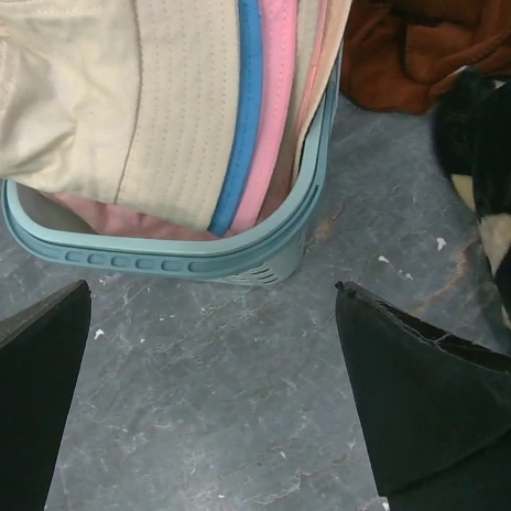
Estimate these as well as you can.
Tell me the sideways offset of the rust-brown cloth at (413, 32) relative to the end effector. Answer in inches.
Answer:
About 7.1 in to the right, I think.
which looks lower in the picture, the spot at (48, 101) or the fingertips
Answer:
The fingertips are lower in the picture.
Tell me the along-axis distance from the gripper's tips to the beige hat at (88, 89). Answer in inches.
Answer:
4.6 in.
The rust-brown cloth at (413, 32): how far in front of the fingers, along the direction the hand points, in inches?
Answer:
About 12.3 in.
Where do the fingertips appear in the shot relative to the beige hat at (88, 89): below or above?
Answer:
In the shot, the fingertips are below the beige hat at (88, 89).
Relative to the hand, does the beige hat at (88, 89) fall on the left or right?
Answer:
I'd say left.
